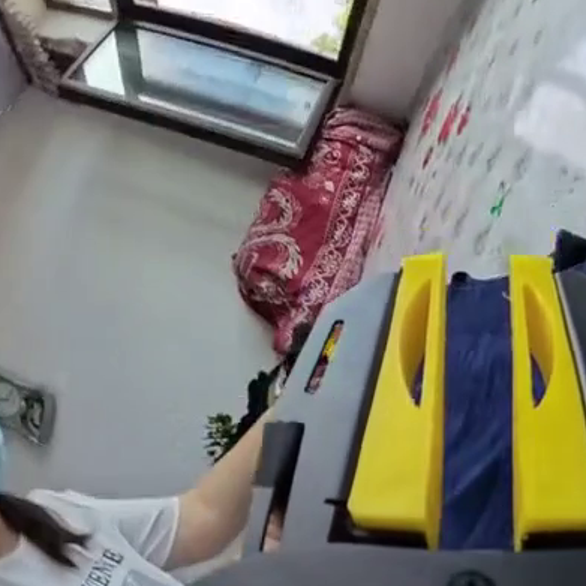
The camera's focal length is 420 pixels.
Operator: Is the point at <309, 186> in excess of 1 m from the lens? Return a boolean.
Robot: true
Operator: Estimate the distance that separates the point at <224, 189> and the point at <402, 86>. Give it in m. No need to be exact.
Robot: 1.1 m
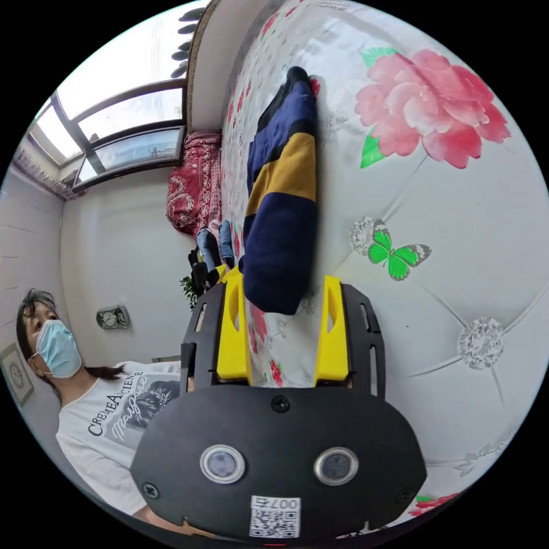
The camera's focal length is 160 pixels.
Operator: Is the point at <187, 202> in excess of 0.9 m from the lens? Return a boolean.
Robot: true
Operator: Estimate the distance that separates the point at <288, 327> and the point at <402, 197>. Give it in m. No need to be exact.
Robot: 0.2 m
